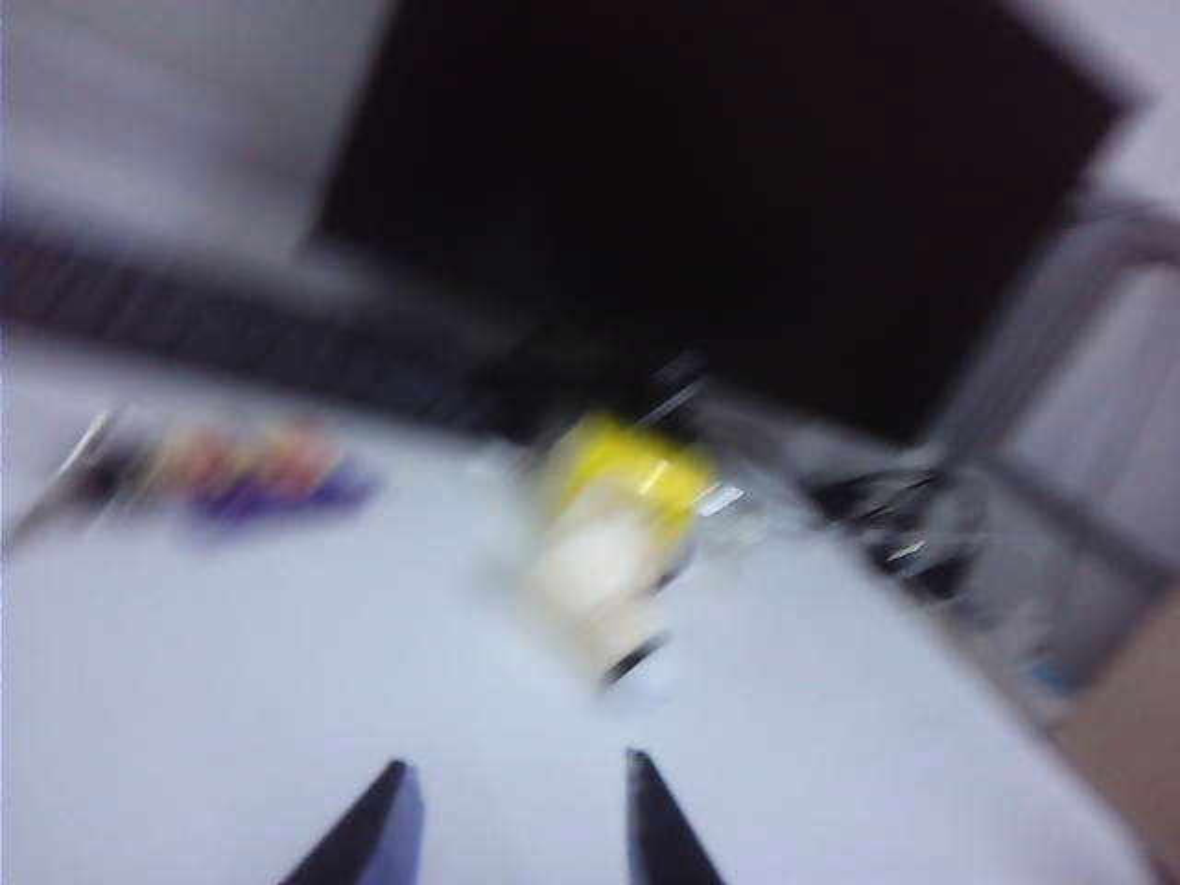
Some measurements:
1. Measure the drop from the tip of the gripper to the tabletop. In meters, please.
around 0.165 m
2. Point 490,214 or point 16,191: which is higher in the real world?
point 490,214
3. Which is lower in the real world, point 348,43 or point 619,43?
point 348,43
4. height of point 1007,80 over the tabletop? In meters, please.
around 0.354 m
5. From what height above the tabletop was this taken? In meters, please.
around 0.235 m
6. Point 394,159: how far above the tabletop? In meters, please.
around 0.141 m
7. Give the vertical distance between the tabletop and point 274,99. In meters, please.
around 0.127 m
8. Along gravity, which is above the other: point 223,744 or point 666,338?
point 666,338
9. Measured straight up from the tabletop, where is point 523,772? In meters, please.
around 0.000 m
